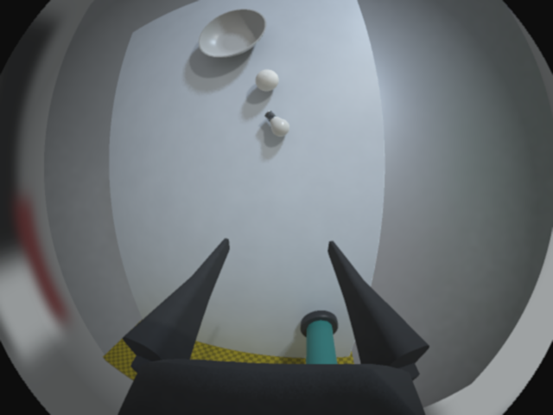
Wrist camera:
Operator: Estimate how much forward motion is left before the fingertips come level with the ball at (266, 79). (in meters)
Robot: about 0.224 m
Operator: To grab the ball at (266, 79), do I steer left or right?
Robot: left
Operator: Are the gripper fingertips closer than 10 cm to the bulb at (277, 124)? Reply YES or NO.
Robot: NO
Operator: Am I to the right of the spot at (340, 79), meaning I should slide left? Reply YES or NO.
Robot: NO
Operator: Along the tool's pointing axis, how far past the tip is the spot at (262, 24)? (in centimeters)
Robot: about 26.1 cm
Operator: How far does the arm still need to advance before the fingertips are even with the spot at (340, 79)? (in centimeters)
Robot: about 25.3 cm
